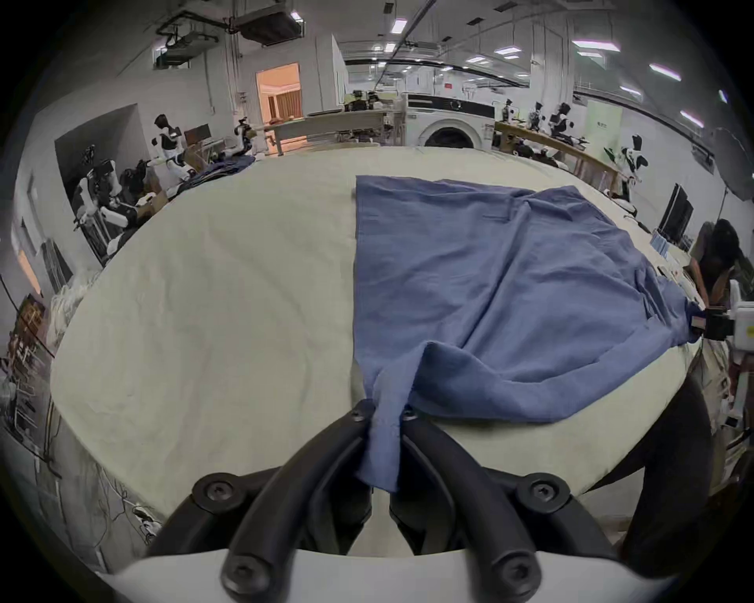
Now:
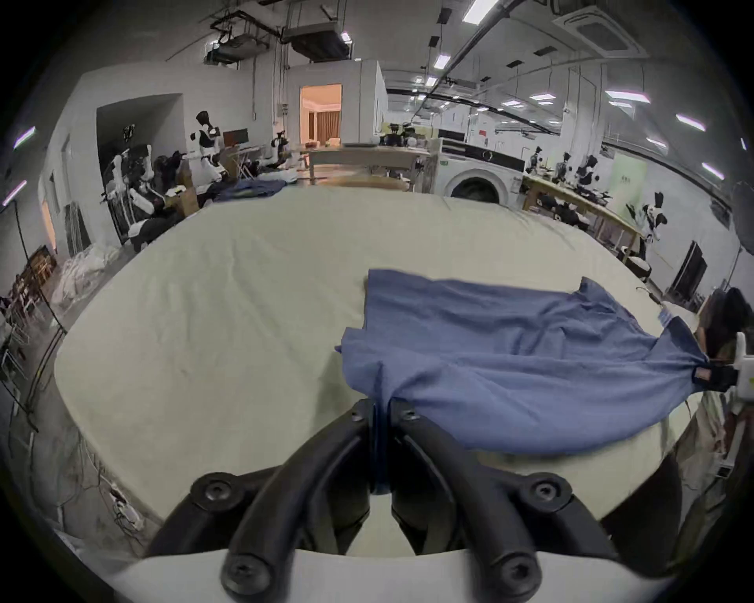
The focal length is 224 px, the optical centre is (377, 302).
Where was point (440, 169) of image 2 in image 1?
[409, 123]
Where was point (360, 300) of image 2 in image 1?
[346, 228]
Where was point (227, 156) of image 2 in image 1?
[192, 154]
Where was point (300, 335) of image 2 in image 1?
[286, 267]
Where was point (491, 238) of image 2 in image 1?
[472, 172]
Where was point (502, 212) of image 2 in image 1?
[477, 152]
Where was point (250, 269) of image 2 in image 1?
[228, 228]
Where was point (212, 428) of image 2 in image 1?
[198, 383]
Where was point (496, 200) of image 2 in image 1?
[470, 147]
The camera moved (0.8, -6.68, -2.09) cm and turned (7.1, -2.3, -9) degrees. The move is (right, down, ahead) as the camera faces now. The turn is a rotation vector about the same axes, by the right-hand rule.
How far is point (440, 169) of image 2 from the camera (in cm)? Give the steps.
Match in image 1: (409, 123)
Lens distortion: too large to triangulate
Depth ≈ 118.3 cm
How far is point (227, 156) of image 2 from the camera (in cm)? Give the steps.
Match in image 1: (192, 154)
Lens distortion: too large to triangulate
Depth ≈ 294.0 cm
